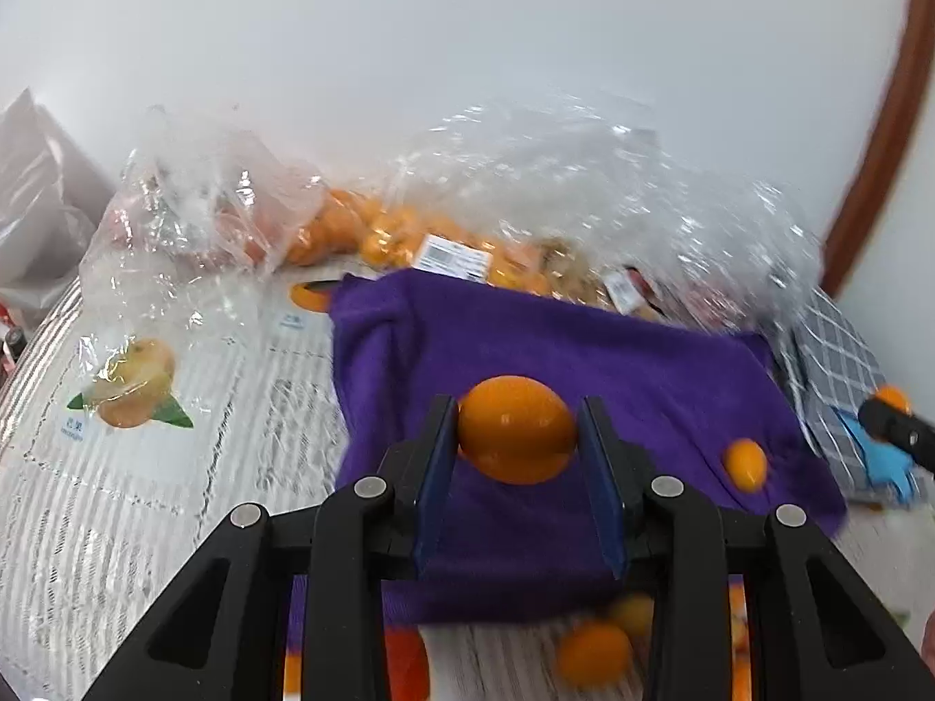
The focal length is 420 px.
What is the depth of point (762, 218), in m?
0.327
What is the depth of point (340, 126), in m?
0.359
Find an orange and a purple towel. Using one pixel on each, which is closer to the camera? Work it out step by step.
Orange: pixel (515, 428), depth: about 10.7 cm
Purple towel: pixel (593, 359), depth: about 33.1 cm
Depths: 10.7 < 33.1
Closer: orange
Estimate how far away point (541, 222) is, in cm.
39.7
